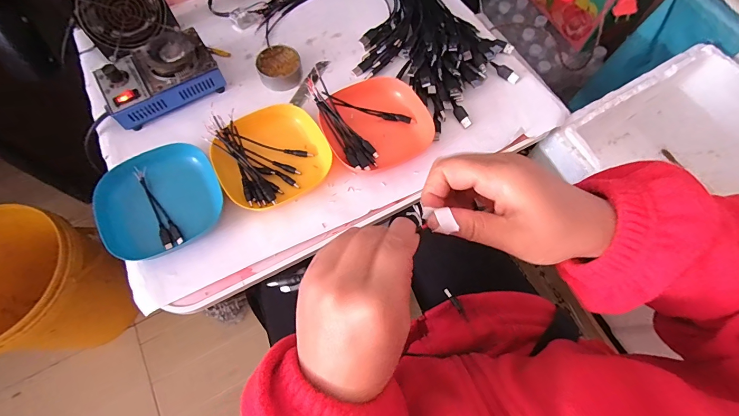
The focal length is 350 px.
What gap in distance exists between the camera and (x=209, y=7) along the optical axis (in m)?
0.590

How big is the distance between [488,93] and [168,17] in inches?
19.98

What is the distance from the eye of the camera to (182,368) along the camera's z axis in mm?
881

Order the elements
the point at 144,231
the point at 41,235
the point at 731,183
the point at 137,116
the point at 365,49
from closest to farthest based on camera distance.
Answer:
the point at 144,231, the point at 137,116, the point at 365,49, the point at 731,183, the point at 41,235

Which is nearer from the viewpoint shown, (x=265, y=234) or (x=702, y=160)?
(x=265, y=234)

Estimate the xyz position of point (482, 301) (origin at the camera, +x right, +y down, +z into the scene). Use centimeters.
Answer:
(14.1, 11.7, 44.1)

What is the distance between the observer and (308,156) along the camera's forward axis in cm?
47.7

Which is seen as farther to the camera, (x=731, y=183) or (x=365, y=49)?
(x=731, y=183)

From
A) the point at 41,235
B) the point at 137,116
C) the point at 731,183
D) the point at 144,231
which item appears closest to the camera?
the point at 144,231

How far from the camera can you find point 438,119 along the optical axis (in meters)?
0.503

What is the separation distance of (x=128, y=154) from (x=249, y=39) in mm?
254

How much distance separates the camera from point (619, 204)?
234 mm

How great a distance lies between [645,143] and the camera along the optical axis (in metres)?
0.734

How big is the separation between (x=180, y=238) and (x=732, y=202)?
1.704 ft

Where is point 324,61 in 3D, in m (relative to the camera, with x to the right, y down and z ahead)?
(-0.070, -0.226, 0.548)

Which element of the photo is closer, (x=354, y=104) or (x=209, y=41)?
(x=354, y=104)

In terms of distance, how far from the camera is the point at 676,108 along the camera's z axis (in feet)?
2.165

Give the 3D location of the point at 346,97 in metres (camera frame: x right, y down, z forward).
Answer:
(-0.034, -0.158, 0.508)

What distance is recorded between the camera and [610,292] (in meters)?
0.247

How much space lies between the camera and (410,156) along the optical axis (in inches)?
18.87

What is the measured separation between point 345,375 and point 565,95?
1.098 m

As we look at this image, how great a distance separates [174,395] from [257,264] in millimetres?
660

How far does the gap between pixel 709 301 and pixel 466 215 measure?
18.9 cm
